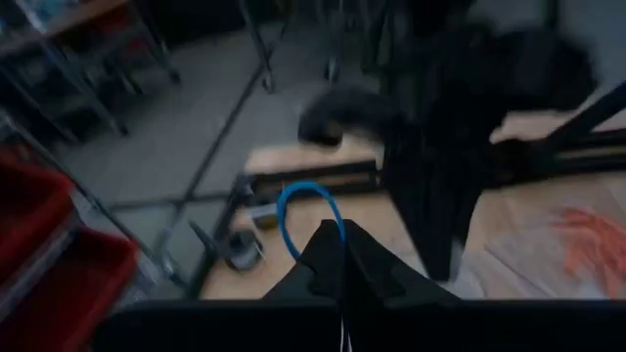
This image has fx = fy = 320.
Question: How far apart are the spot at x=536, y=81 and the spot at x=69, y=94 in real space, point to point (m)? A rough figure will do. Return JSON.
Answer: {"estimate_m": 3.7}

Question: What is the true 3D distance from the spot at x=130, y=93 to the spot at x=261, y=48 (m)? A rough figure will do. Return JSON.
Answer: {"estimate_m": 2.0}

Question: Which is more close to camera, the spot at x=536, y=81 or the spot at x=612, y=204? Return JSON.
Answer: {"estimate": "spot at x=536, y=81"}

